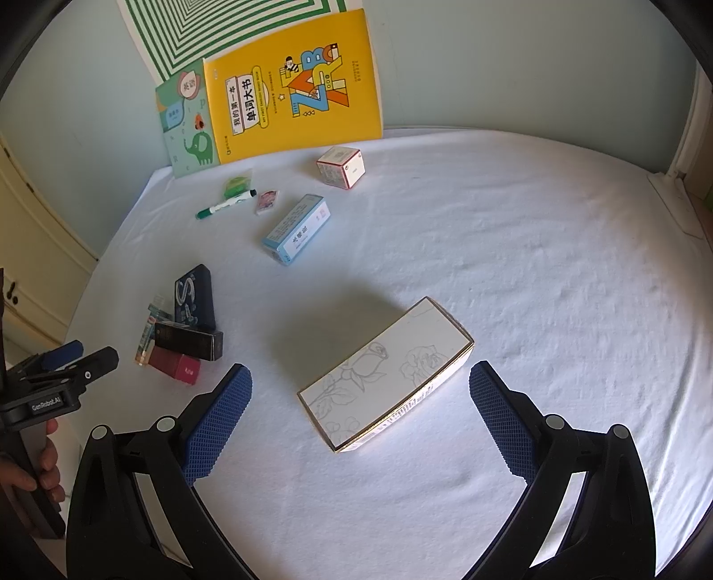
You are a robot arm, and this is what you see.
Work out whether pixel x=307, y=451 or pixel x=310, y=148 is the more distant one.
pixel x=310, y=148
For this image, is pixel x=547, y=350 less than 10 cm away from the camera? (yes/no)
no
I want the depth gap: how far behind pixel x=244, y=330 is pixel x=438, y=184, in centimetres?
around 5.4 cm
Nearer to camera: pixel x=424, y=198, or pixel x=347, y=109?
pixel x=424, y=198
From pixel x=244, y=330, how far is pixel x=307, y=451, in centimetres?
around 13.5 cm
